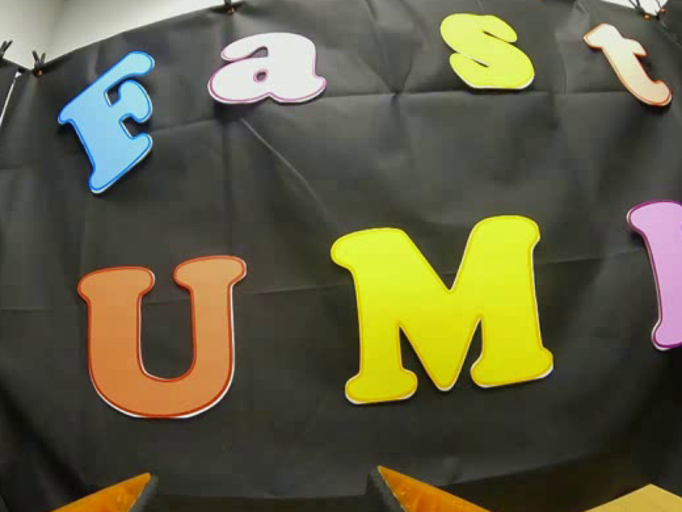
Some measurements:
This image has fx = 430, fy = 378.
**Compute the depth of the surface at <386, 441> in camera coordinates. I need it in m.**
0.640

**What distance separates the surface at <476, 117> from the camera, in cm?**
83.0

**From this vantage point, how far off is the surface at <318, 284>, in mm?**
728

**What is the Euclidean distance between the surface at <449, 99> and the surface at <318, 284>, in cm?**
54.7

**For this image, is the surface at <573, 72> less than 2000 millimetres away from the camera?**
Yep

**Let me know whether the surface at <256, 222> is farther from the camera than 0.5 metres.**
Yep

